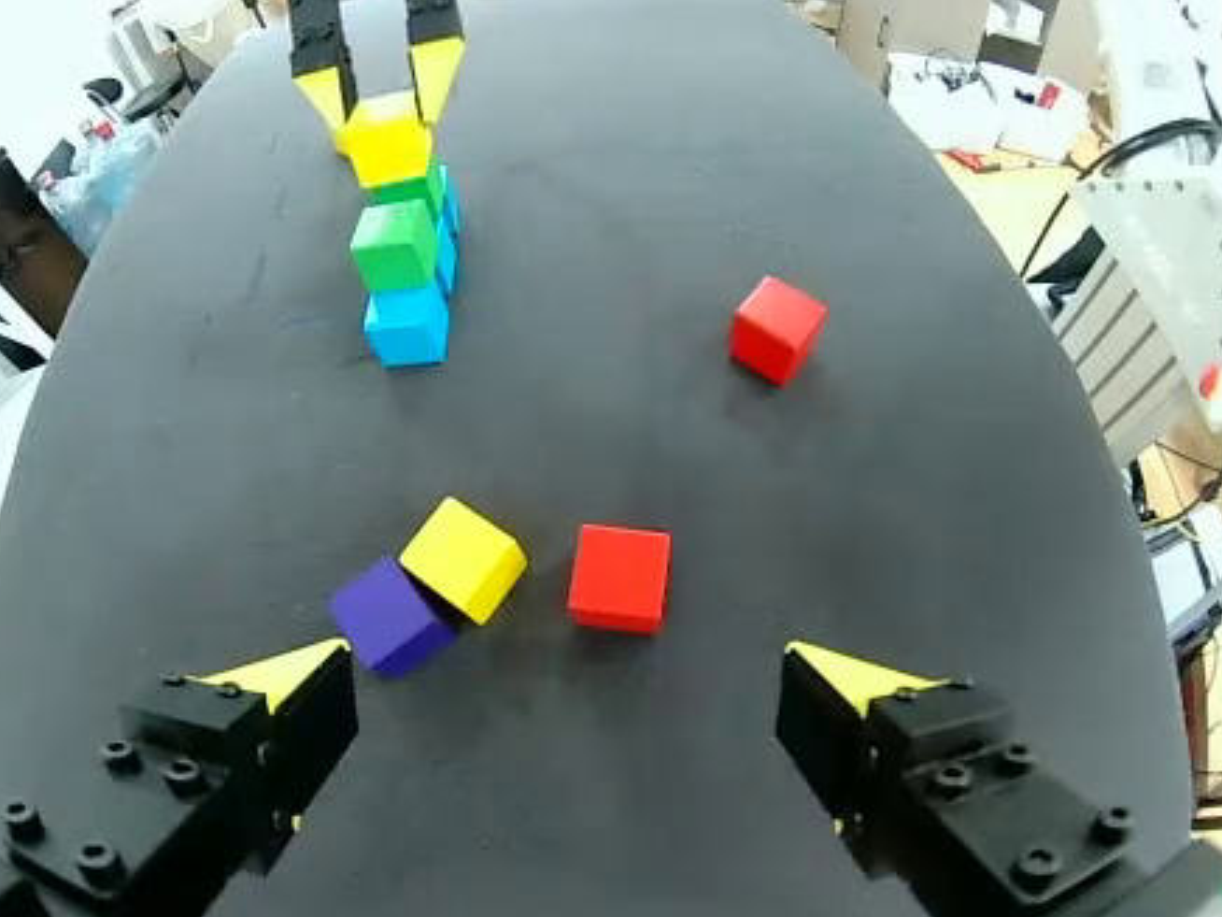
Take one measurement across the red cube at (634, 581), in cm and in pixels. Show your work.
True size: about 3.1 cm
Endpoints: (574, 575), (668, 585)
Size in pixels = sqrt((668 - 574)^2 + (585 - 575)^2) = 95 px
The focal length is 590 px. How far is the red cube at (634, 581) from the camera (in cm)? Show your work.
Distance from the camera = focal length * true size / size in pixels = 590 * 3.1 / 95 = 19.3 cm
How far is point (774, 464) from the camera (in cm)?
23.2
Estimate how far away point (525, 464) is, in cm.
24.4
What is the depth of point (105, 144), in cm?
134.3
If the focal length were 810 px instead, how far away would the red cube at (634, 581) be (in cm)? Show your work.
Distance from the camera = focal length * true size / size in pixels = 810 * 3.1 / 95 = 26.4 cm
